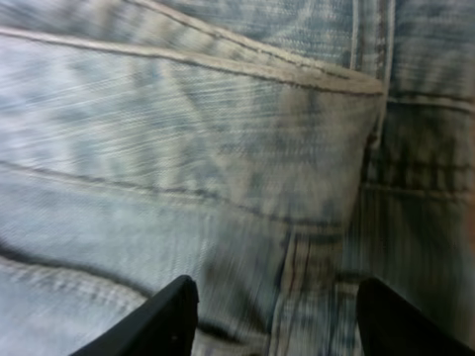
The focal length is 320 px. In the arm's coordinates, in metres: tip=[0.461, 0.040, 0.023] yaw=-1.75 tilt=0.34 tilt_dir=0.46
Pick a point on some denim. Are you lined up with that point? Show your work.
Denim: at (221, 141)
Where the gripper would land: (288, 263)
Gap right in the image ≈ -0.026 m
Gap up in the image ≈ 0.043 m
Image right, in the arm's axes = (cos(yaw), sin(yaw)) = (cos(-1.75), sin(-1.75)) = (-0.178, -0.984)
Image up, in the arm's axes = (-sin(yaw), cos(yaw)) = (0.984, -0.178)
Move = gap right × image right + gap up × image up = -0.026 × (-0.178, -0.984) + 0.043 × (0.984, -0.178) = (0.047, 0.018) m
New position = tip + move = (0.461, 0.040) + (0.047, 0.018) = (0.508, 0.058) m
Length of the move = √(0.047² + 0.018²) = 0.050 m
Lined up (within 0.02 m)? 0.050 ≥ 0.02, so no
